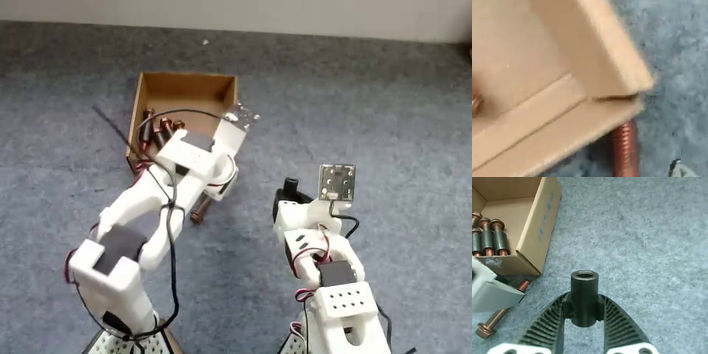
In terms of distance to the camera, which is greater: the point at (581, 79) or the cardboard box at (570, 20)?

The point at (581, 79).

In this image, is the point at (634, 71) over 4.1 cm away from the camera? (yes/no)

Yes.

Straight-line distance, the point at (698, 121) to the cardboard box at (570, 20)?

Approximately 6.3 cm.

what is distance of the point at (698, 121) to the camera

Approximately 13.1 cm.

